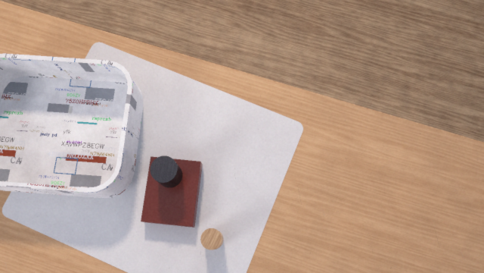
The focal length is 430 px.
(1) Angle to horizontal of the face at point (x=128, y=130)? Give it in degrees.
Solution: about 88°
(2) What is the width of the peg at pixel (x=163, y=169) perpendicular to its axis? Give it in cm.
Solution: about 4.4 cm
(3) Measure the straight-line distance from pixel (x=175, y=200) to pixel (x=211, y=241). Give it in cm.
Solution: about 10.2 cm
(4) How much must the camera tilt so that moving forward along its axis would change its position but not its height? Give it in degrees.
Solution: about 76°
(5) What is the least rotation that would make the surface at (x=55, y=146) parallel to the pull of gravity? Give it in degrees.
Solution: about 90°
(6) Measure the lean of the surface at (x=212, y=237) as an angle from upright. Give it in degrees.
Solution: about 90°
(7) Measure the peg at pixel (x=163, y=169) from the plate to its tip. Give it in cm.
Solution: about 6.5 cm
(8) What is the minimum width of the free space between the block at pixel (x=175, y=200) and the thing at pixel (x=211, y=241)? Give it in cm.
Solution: about 2.3 cm
